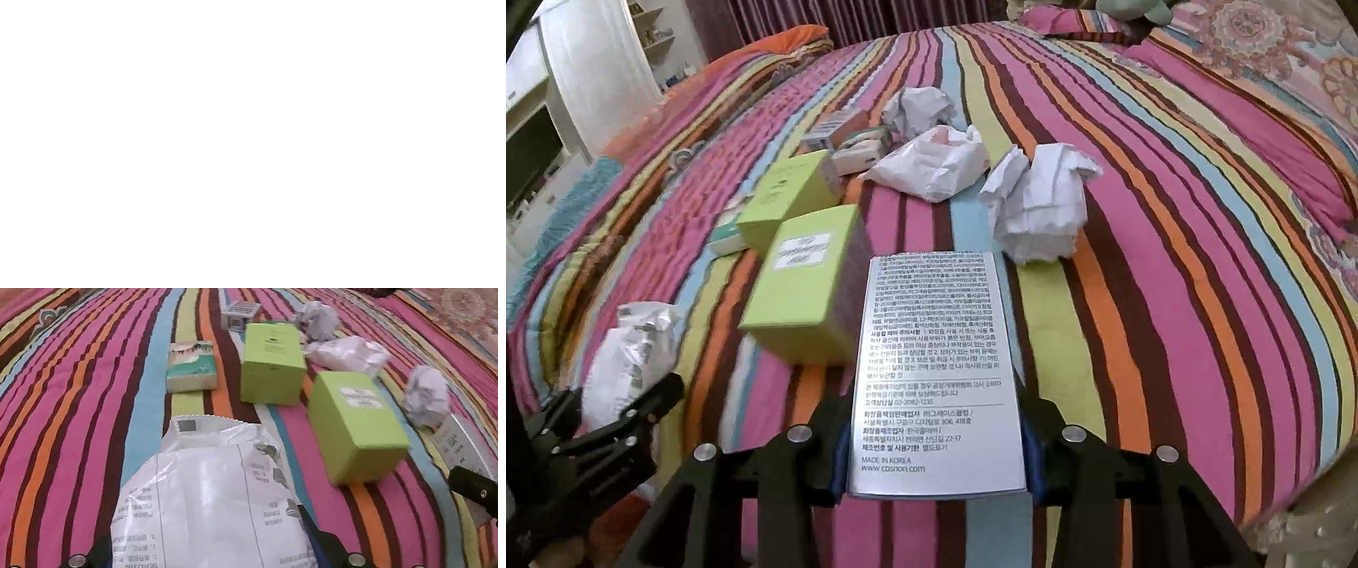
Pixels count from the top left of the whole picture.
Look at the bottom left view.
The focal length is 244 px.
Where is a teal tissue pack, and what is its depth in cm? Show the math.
Position in the image: (193, 365)
Edges: (167, 369), (215, 364)
Size in the image = sqrt((215 - 167)^2 + (369 - 364)^2) = 48 px
True size ≈ 4.7 cm
Depth = focal length * true size / size in the image = 244 * 4.7 / 48 = 23.9 cm
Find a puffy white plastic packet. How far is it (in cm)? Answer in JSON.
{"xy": [217, 552], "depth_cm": 7.9}
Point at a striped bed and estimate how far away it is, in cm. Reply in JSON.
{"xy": [58, 394], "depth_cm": 24.0}
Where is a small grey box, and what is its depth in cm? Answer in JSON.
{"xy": [240, 314], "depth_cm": 30.5}
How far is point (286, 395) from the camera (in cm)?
21.2
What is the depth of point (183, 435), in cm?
10.3
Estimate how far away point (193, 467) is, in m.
0.095
